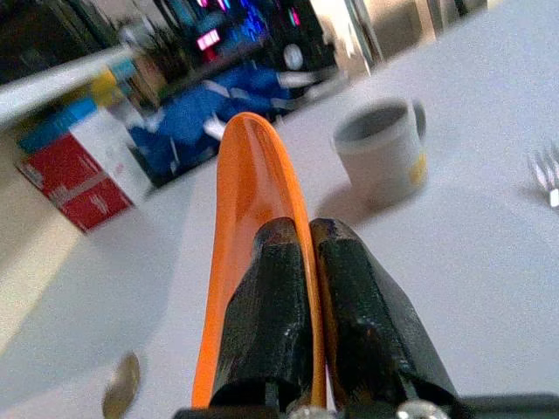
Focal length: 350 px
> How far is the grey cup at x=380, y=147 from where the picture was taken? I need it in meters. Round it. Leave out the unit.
0.31
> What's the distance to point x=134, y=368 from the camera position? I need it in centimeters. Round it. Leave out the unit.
35
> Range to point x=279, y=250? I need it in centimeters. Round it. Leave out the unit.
7
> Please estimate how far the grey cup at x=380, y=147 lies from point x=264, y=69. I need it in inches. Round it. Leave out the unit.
25
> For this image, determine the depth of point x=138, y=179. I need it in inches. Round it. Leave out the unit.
34
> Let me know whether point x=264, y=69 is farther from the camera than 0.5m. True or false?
True.
